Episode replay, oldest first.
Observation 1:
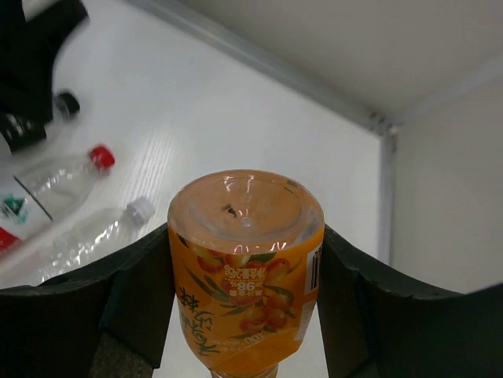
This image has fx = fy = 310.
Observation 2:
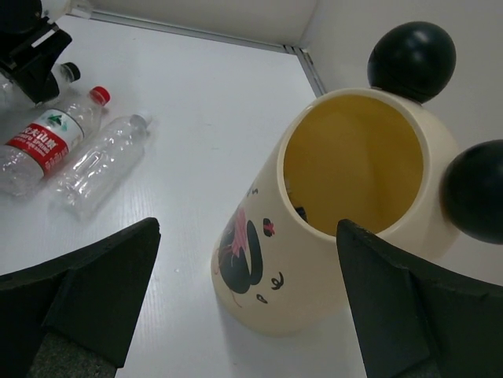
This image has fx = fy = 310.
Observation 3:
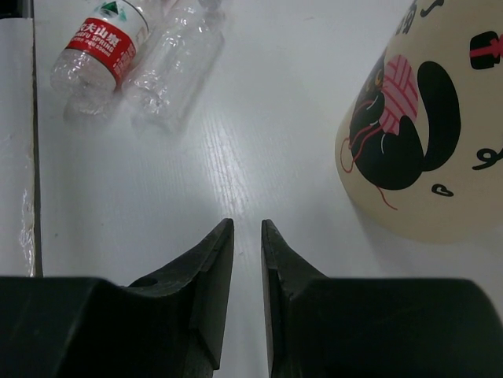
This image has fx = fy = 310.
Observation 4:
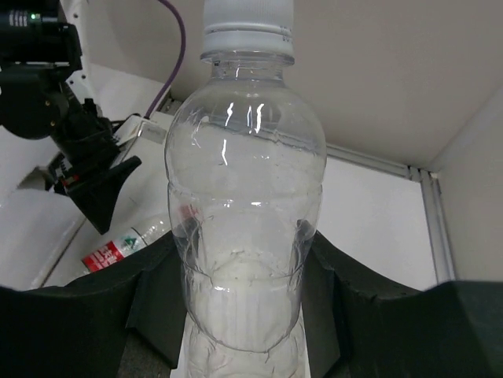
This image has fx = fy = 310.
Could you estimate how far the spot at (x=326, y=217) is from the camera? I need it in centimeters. 66.7cm
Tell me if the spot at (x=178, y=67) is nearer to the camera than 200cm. Yes
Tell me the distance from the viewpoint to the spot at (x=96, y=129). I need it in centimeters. 42.3cm
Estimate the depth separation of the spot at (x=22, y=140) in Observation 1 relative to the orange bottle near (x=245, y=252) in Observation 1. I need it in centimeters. 25.2cm
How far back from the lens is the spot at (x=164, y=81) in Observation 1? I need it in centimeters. 50.5cm
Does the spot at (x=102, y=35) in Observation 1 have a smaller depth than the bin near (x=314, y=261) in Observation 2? No
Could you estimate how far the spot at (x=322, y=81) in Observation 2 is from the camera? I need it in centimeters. 90.4cm
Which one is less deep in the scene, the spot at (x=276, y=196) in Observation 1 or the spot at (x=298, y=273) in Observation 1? The spot at (x=298, y=273) in Observation 1
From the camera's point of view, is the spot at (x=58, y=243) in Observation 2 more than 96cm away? No
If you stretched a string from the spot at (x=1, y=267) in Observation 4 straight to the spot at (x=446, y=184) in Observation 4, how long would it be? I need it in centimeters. 94.9cm
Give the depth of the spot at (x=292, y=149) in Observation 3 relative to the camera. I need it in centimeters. 36.9cm
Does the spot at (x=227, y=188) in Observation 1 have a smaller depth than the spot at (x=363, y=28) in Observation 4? Yes
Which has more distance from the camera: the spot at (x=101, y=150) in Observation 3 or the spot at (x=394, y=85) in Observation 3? The spot at (x=101, y=150) in Observation 3
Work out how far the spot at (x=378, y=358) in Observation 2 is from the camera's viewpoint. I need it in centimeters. 9.8cm
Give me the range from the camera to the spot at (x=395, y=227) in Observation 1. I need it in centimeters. 66.9cm
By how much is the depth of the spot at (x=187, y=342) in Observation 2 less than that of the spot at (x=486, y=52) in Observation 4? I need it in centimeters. 19.4cm
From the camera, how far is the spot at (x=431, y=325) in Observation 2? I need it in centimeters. 6.8cm
